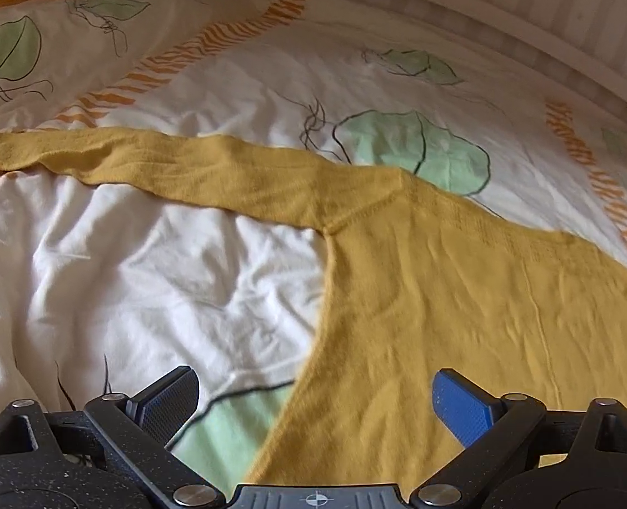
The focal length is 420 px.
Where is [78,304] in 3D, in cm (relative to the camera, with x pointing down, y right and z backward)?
(3.1, -15.5, -24.1)

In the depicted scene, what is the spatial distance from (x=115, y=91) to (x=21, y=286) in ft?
1.232

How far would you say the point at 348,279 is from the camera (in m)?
0.323

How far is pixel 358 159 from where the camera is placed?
1.662ft

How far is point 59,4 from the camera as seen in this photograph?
0.524 m

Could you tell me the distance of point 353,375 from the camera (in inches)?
10.10

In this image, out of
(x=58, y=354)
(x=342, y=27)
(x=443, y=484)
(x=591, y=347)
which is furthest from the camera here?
(x=342, y=27)

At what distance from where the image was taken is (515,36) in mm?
1022

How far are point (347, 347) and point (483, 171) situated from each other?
38.8 cm

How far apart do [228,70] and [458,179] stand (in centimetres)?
40.1

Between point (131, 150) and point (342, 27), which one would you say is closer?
point (131, 150)

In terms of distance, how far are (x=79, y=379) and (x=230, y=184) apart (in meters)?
0.225

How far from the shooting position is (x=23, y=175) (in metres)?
0.313

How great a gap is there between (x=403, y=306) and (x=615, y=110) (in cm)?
132.5

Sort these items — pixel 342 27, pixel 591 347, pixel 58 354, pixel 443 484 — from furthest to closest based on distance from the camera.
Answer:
pixel 342 27
pixel 591 347
pixel 58 354
pixel 443 484

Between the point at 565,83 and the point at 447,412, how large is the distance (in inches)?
54.31

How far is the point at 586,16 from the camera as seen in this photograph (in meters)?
0.930

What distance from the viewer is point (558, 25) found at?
3.232 feet

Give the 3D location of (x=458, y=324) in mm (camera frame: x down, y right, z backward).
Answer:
(55, 116, -315)

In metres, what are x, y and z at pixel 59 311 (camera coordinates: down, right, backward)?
(0.033, -0.158, -0.222)

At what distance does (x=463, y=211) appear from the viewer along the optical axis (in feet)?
1.463

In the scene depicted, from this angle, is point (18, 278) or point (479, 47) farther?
point (479, 47)

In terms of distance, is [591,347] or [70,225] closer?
[70,225]
